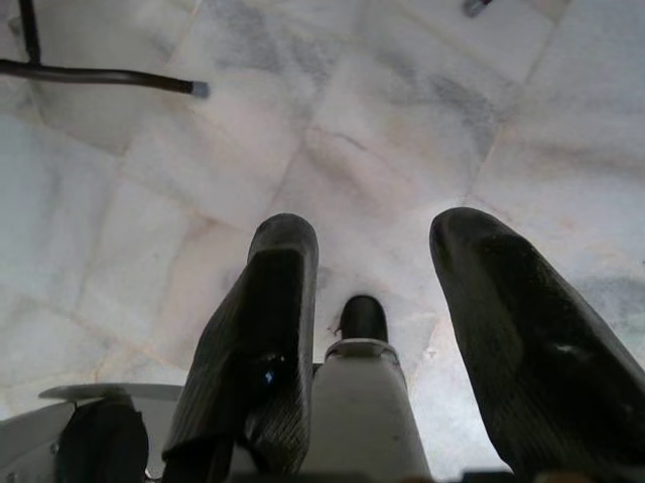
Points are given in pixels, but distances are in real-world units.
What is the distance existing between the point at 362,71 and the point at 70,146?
1.721ft

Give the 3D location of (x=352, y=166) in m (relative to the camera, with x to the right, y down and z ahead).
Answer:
(0.049, -0.115, 0.655)

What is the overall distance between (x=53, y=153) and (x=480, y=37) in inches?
29.55

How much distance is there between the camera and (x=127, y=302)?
0.684 m

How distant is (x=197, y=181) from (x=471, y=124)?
0.455 metres

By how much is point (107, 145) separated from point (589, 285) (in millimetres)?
819

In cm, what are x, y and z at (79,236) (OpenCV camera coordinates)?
(-42.0, -0.2, 70.0)

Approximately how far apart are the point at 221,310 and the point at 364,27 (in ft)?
2.277

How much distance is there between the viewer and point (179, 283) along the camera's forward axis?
67.5cm

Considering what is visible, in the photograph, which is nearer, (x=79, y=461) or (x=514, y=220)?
(x=79, y=461)

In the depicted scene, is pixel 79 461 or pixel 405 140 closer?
pixel 79 461

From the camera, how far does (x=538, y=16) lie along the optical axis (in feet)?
2.084

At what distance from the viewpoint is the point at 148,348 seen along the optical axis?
2.217 ft

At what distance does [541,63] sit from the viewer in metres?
0.632

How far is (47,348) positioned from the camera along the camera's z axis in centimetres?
69.6

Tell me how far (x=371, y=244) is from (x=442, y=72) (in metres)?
0.297

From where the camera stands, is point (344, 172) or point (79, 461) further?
point (344, 172)

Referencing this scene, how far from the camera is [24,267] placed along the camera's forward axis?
2.325 ft

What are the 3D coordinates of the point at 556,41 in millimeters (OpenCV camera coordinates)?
(369, -309, 631)

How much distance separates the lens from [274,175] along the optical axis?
0.667 meters

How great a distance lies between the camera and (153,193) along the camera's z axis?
688 mm
